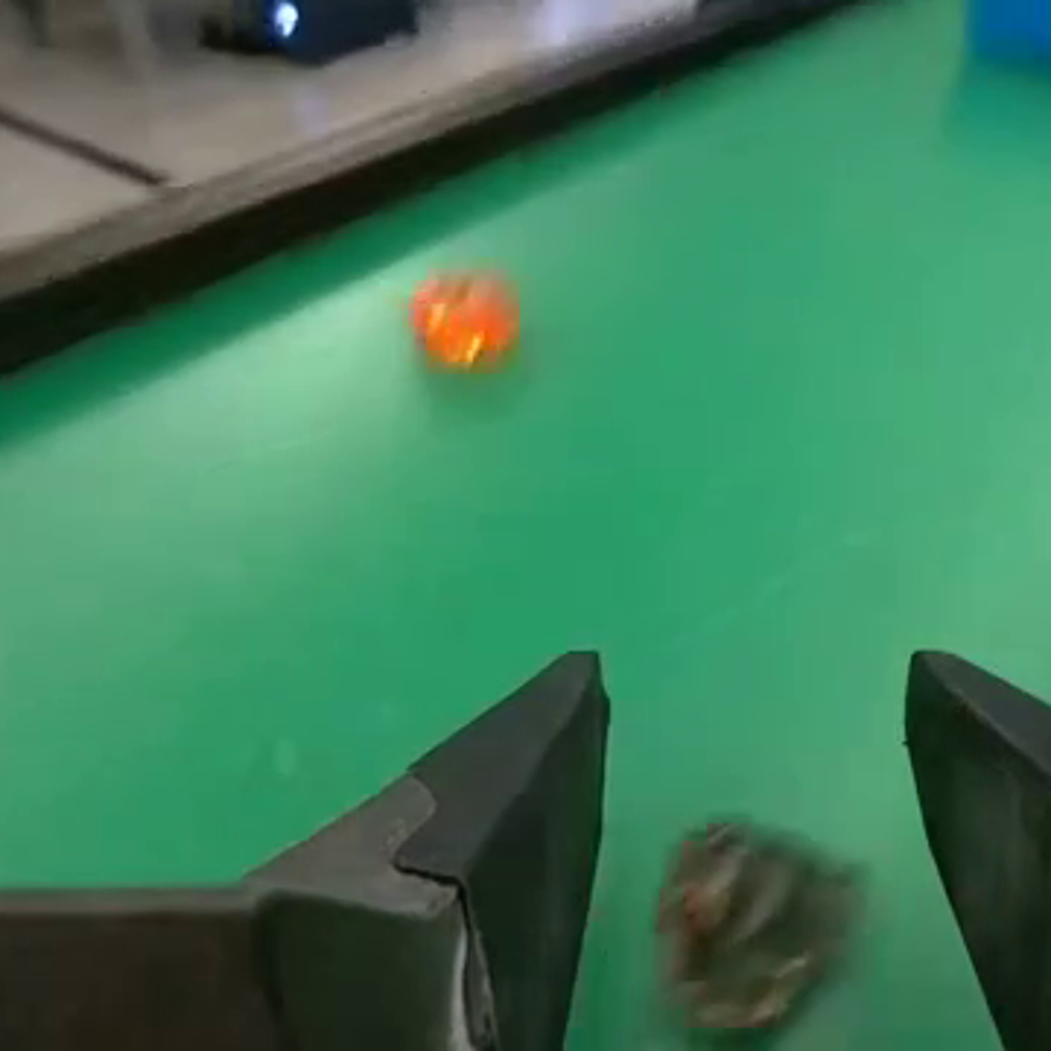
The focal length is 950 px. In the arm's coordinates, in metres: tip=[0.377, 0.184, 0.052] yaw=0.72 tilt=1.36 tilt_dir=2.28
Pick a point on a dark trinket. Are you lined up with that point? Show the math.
Dark trinket: pixel (754, 924)
Spot straight below the gripper: (738, 869)
Error right in the image: about 0.001 m
Error up in the image: about -0.008 m
Image right, in the arm's axes = (cos(yaw), sin(yaw)) = (cos(0.72), sin(0.72)) = (0.752, 0.659)
Image up, in the arm's axes = (-sin(yaw), cos(yaw)) = (-0.659, 0.752)
Move = error right * image right + error up * image up = 0.001 * (0.752, 0.659) + (-0.008) * (-0.659, 0.752) = (0.006, -0.005) m
Goal = tip + move = (0.377, 0.184) + (0.006, -0.005) = (0.383, 0.179) m
Length of the move = sqrt(0.006^2 + (-0.005)^2) = 0.008 m
Lined up (within 0.02 m)? 0.008 < 0.02, so yes
